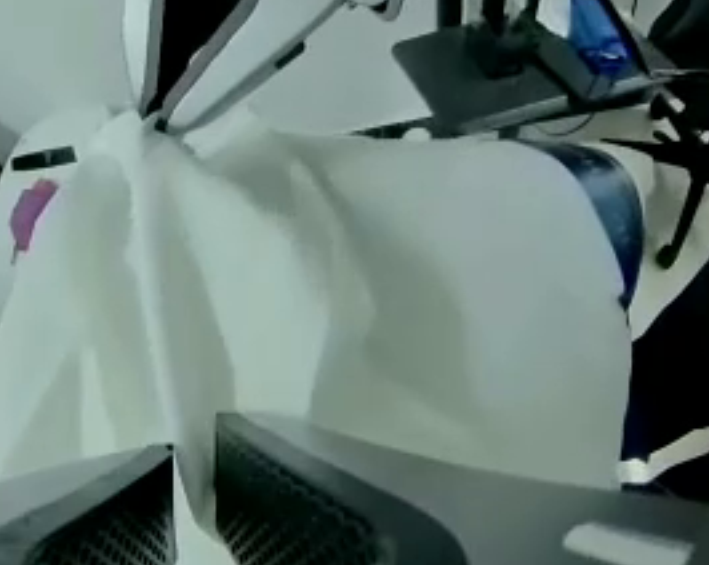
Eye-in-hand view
What's the distance to pixel column 417, row 17 from the camera position? Roughly is fine.
93 cm.
In three-dimensional space, how far apart are pixel column 417, row 17 and pixel column 131, row 46? Roughly is fine.
99 cm.
If you stretched a string from pixel column 361, row 131 straight to pixel column 262, row 94, how long would it be? Roughly is fine.
35 cm.
What's the straight distance from pixel column 257, row 9 over to pixel column 1, row 102? Roughly is fine.
123 cm.
what depth is pixel column 299, row 62 at
Roughly is fine.
97 cm.
Which one's nearer, pixel column 361, row 131 or pixel column 131, row 46?
Pixel column 131, row 46.
